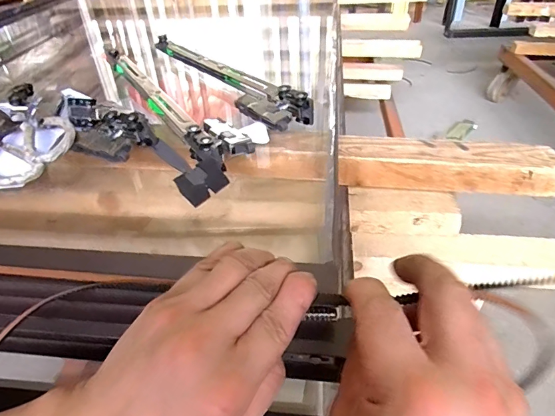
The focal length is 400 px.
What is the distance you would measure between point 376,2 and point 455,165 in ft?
3.365

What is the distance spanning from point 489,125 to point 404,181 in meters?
1.332

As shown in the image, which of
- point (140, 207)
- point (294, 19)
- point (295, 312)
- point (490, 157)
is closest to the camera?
point (295, 312)

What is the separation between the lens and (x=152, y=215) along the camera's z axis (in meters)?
0.519

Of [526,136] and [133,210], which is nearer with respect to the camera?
[133,210]

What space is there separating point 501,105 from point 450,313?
6.114 ft

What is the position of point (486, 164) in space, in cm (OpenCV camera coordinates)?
(21.5, -4.5, 41.0)

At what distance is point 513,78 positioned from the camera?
1.666 meters

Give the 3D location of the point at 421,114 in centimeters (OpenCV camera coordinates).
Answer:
(59.1, -38.4, 163.2)

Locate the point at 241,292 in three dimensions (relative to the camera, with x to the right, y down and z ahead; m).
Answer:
(-0.019, 0.044, 0.209)

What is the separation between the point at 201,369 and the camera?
174 millimetres

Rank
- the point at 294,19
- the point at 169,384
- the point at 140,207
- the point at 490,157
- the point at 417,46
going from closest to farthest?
1. the point at 169,384
2. the point at 490,157
3. the point at 140,207
4. the point at 417,46
5. the point at 294,19

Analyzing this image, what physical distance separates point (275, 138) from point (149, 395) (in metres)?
0.326

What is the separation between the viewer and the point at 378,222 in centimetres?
48.4

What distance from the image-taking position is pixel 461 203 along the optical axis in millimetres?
1251

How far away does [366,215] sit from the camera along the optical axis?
0.480 m

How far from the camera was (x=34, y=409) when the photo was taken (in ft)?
0.670

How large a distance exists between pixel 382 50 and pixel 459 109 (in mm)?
625

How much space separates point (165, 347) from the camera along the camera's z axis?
0.181 metres

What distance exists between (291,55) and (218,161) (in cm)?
259.1

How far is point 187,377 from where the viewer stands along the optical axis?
17.2 centimetres

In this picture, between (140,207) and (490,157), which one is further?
(140,207)

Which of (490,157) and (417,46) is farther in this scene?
(417,46)
